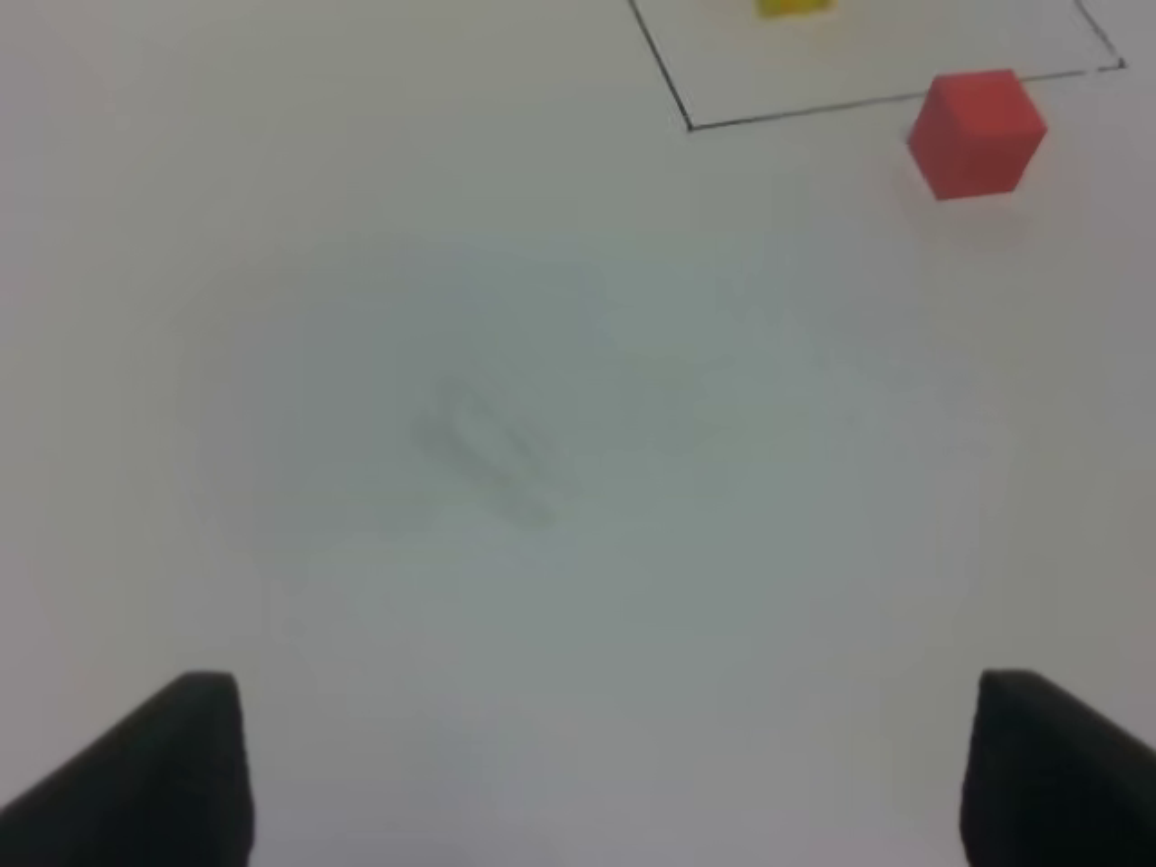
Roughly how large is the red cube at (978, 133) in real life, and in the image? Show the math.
Real span: about 5.7 cm
Opposite edges: (907, 141), (1047, 127)
Span in the image = sqrt((1047 - 907)^2 + (141 - 127)^2) = 141 px
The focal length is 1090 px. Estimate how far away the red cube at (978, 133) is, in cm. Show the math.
Distance from the camera = focal length * real span / span in the image = 1090 * 5.7 / 141 = 44.1 cm
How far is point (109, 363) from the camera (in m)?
0.389
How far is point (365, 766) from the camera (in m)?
0.322
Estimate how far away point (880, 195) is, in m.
0.462
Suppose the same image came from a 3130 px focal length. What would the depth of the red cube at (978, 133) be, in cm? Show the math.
Distance from the camera = focal length * real span / span in the image = 3130 * 5.7 / 141 = 126.5 cm
